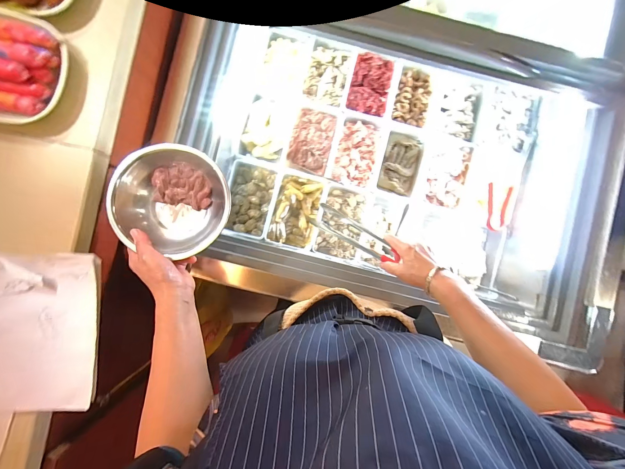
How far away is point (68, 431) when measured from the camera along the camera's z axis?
0.441 metres

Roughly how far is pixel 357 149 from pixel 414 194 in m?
0.201

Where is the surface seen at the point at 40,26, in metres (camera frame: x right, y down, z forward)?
(-0.358, -0.274, 0.353)

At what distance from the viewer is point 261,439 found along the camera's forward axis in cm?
15.9

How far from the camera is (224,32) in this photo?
1.761 feet

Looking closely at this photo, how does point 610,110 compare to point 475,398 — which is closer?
point 475,398

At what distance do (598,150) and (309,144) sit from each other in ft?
2.046

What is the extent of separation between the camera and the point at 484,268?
2.415ft

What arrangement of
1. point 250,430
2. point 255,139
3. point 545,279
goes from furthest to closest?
point 255,139 > point 545,279 > point 250,430

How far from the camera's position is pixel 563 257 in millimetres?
541

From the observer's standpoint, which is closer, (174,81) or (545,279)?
(174,81)

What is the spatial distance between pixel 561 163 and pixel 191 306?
811 mm

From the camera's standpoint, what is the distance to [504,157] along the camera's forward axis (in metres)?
0.730

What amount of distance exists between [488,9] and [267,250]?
89.3 centimetres

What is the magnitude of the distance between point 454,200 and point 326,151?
1.218 ft

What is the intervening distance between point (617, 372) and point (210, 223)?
69.68 inches

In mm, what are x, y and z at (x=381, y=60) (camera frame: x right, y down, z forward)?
(189, -475, 733)

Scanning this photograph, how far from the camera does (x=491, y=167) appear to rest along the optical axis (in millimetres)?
722

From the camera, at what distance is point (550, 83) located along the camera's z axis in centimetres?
52.6

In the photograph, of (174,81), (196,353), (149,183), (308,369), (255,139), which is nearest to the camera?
(308,369)

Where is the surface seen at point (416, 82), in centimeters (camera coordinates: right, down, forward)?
(29.8, -43.4, 76.8)

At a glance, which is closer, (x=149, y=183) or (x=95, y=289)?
(x=95, y=289)

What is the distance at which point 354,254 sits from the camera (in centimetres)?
71.4
